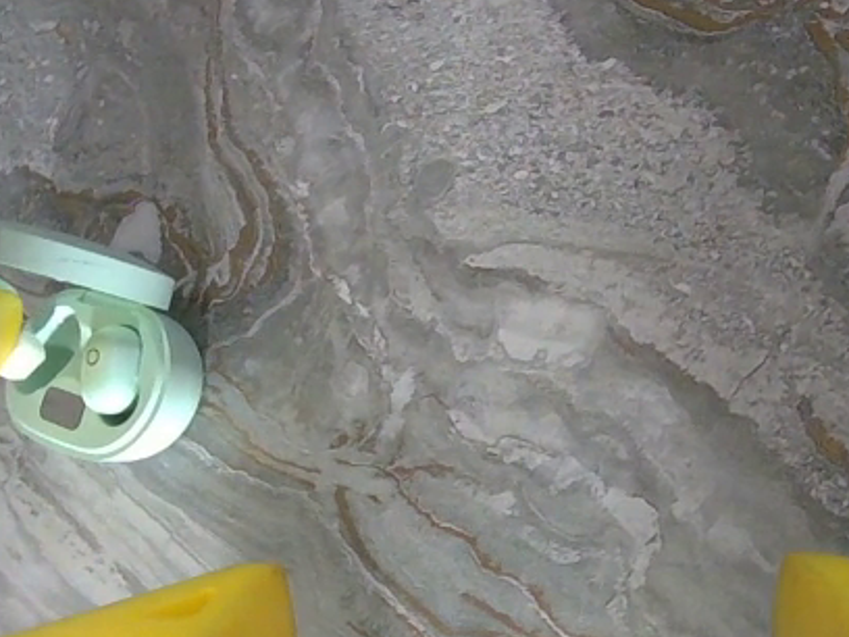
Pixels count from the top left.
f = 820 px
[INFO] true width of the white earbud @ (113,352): 1.4 centimetres
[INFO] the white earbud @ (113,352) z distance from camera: 19.4 centimetres
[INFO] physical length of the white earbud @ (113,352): 2.1 centimetres
